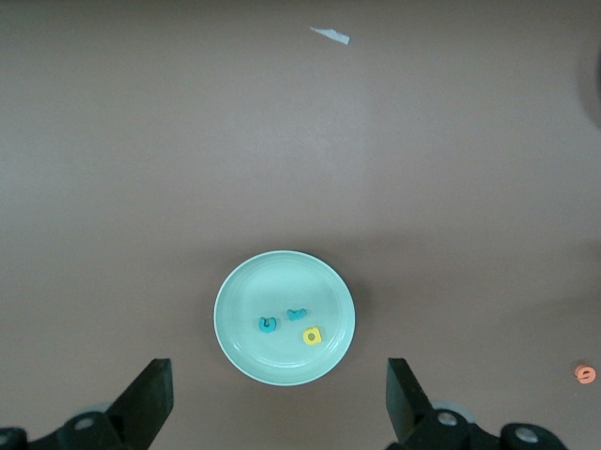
How much approach distance remains between the fingertips and the green plate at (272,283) (millimeters)? About 358 mm along the axis.
My fingers vs the green plate: how far apart, left to right (millimeters)? Roughly 34 mm left for the green plate.
